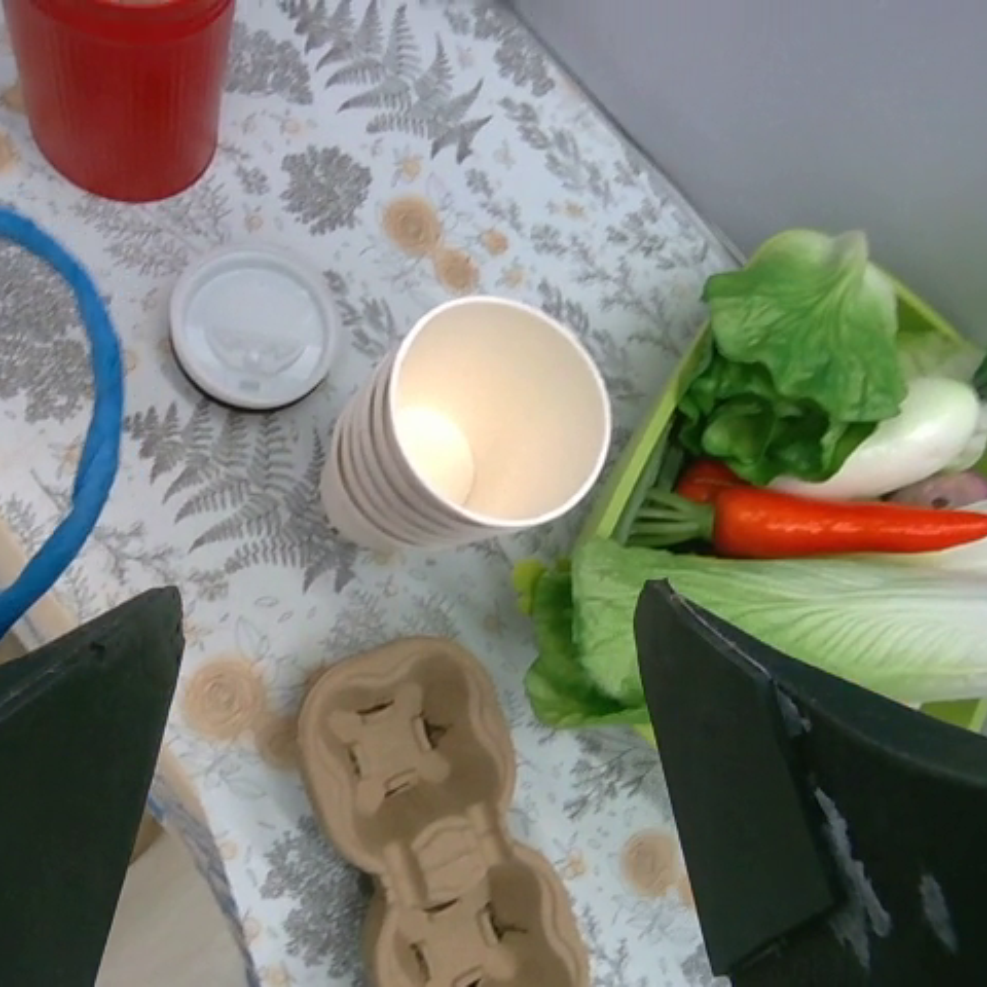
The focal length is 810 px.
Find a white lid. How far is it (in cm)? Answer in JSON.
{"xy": [253, 317], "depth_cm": 44.7}
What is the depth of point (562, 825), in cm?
48.3
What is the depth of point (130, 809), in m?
0.12
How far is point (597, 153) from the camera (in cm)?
58.1
